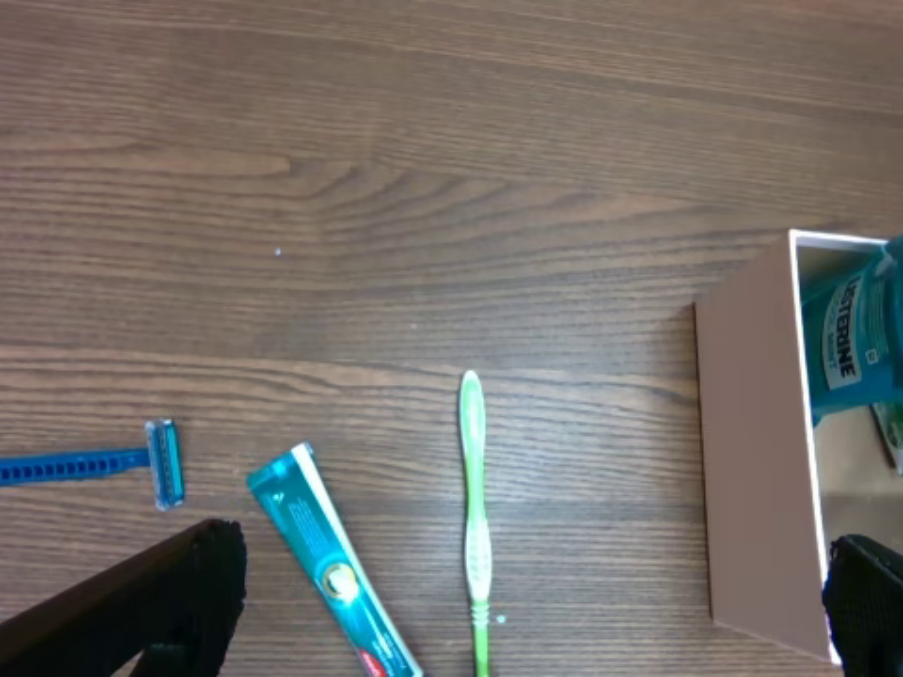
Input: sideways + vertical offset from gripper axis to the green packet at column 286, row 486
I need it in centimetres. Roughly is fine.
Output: It's 12 cm to the left and 12 cm down in the gripper's frame.
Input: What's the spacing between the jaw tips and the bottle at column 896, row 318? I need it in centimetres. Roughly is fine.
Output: About 22 cm straight-line.
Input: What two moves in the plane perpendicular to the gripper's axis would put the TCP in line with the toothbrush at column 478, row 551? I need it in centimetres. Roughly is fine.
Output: To line the gripper up with the toothbrush at column 478, row 551 in its own frame, it should move 3 cm to the left and 16 cm down.
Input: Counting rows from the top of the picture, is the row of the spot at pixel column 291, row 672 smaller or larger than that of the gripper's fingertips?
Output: The row number is larger for the spot at pixel column 291, row 672.
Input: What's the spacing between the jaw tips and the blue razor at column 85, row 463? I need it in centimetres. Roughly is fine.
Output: About 29 cm straight-line.
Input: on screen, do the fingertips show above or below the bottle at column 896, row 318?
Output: The fingertips appear below the bottle at column 896, row 318 in the camera image.
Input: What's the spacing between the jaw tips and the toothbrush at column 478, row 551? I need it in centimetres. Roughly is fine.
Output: About 23 cm straight-line.
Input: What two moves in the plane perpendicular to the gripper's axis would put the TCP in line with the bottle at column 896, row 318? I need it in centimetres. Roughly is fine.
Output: The alignment correction needed for the bottle at column 896, row 318 in the tool frame is 15 cm to the right and 3 cm down.
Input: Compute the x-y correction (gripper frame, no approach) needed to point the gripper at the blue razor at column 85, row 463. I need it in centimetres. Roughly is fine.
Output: In the tool frame, pointing the fingers straight at the blue razor at column 85, row 463 calls for a shift of 22 cm to the left and 11 cm down.
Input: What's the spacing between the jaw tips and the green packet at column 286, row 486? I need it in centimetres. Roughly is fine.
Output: About 24 cm straight-line.
